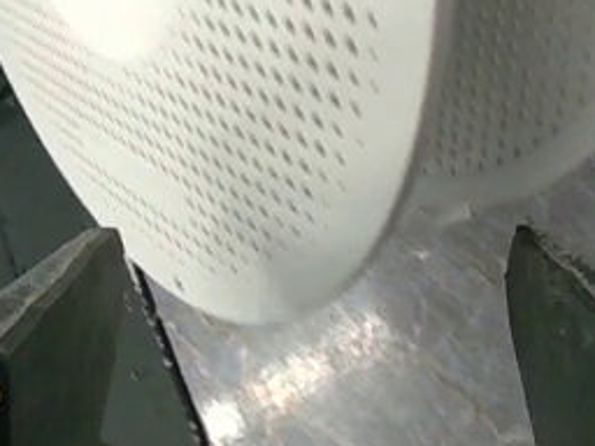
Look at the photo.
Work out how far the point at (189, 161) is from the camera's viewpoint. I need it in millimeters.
174mm

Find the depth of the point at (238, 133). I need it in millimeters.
155mm

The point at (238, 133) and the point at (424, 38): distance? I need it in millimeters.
55mm

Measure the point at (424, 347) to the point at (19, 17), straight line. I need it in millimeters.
233mm

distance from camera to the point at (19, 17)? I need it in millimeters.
224mm

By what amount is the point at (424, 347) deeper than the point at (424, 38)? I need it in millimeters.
285mm

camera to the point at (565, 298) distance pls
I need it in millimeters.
115mm

